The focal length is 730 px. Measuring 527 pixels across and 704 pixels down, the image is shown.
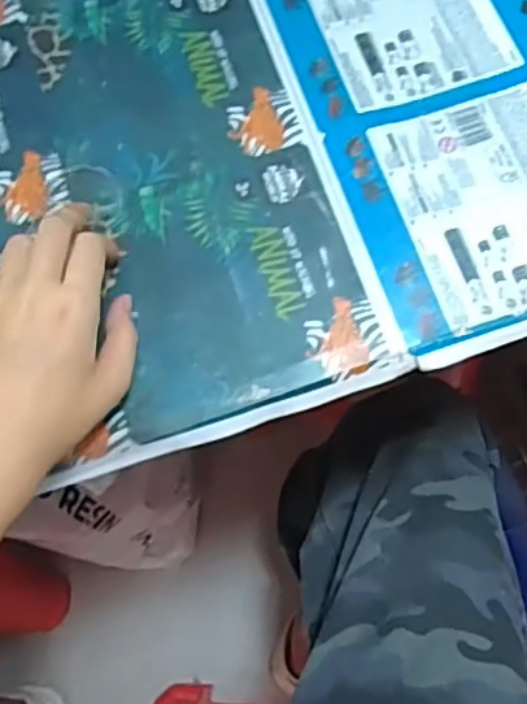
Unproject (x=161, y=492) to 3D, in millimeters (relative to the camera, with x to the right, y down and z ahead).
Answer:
(-128, 178, 936)

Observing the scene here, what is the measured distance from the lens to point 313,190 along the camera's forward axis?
1.359 ft

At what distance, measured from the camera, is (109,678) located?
1.03 meters

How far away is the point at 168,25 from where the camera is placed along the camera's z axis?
0.46 m

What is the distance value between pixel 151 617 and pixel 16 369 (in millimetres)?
800

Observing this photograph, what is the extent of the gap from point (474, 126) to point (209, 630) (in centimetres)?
82.8

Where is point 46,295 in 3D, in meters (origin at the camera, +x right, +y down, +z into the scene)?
(-0.099, -0.026, 0.338)

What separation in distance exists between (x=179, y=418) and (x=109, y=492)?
486 millimetres

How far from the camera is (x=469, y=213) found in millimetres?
401

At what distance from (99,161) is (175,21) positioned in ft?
0.37

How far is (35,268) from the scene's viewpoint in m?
0.34

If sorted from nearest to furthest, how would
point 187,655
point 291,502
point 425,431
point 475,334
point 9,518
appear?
point 9,518 → point 475,334 → point 425,431 → point 291,502 → point 187,655

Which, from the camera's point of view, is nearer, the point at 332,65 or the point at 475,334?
the point at 475,334

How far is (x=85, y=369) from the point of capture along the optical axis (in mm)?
343

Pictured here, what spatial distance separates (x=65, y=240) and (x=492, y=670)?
0.41m

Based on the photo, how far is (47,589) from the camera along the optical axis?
104.5cm

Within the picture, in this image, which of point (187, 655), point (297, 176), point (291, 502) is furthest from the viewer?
point (187, 655)

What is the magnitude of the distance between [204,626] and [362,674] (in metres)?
0.54

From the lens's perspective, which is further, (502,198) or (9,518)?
(502,198)

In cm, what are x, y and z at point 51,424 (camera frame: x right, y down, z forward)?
(-9.3, 3.2, 32.9)

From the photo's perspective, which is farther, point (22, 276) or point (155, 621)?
point (155, 621)

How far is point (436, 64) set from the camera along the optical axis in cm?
43.4

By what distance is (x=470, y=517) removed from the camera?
1.947ft
